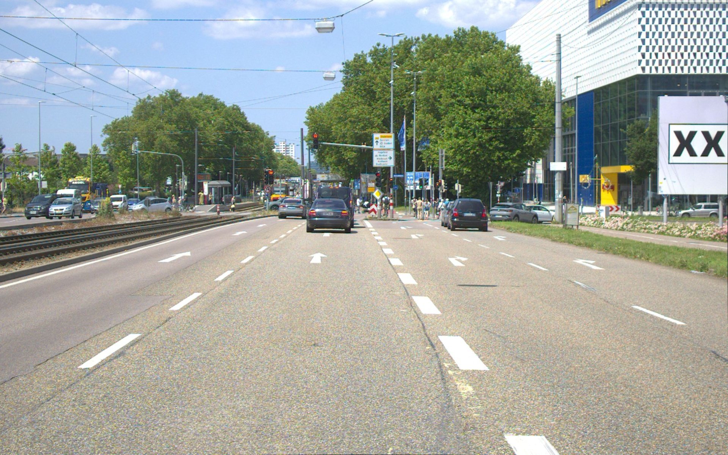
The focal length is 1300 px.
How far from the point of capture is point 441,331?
1478cm

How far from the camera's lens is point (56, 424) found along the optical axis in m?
8.48

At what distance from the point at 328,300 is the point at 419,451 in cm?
1122

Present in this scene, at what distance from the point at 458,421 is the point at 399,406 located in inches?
30.6

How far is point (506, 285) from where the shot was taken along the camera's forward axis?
22.8 m

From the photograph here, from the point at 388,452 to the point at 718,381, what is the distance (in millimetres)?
4310

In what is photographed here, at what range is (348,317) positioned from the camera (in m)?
16.3

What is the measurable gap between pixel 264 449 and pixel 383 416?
1452mm

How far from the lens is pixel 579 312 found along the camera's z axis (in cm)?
1785

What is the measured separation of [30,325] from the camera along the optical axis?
14.8m

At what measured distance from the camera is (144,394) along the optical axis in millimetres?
10041

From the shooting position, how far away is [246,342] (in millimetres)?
13405

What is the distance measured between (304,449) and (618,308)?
1166 cm

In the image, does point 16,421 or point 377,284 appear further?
point 377,284

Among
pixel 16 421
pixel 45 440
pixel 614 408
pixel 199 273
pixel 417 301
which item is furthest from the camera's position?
pixel 199 273

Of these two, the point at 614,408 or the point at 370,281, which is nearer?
the point at 614,408

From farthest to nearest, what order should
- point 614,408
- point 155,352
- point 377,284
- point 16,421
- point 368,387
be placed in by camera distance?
point 377,284 > point 155,352 > point 368,387 > point 614,408 > point 16,421

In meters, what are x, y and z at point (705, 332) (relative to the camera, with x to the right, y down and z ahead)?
(4.15, 1.32, 15.66)

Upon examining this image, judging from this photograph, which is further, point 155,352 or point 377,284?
point 377,284

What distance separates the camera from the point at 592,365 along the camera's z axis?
471 inches

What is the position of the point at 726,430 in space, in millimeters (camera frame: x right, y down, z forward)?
(2437, 1379, 8677)

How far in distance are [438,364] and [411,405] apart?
2.52 m

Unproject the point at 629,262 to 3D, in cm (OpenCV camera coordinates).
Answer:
(647, 95, 3135)
